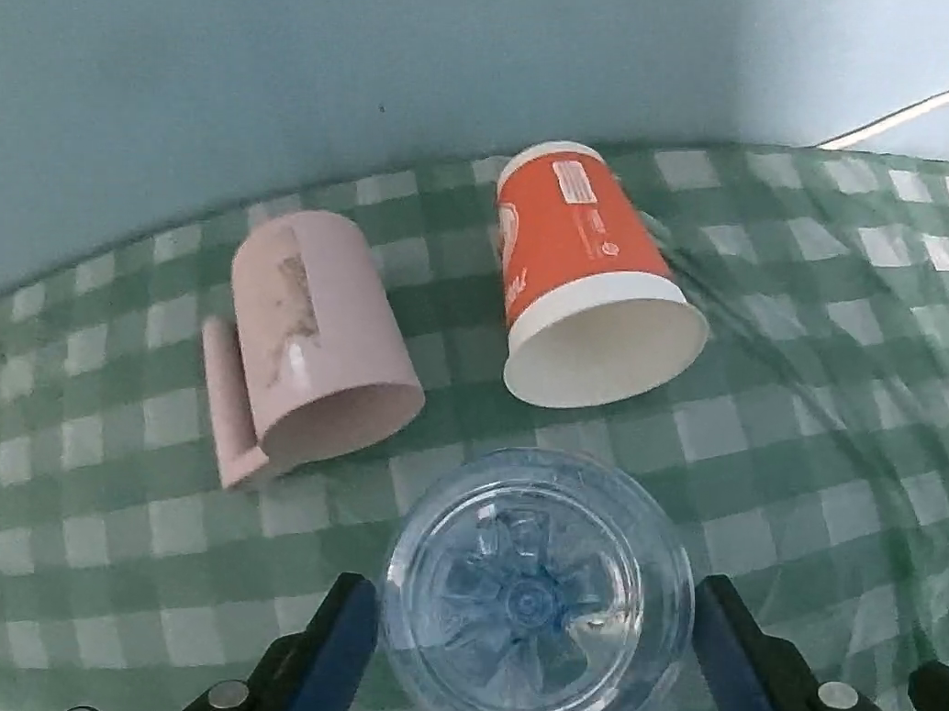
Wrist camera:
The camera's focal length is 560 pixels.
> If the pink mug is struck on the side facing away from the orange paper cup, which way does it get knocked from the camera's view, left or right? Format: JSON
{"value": "right"}
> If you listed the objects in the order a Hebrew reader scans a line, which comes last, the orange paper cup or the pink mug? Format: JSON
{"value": "the pink mug"}
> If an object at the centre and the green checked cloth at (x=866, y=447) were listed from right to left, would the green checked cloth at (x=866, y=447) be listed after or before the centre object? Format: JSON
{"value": "before"}
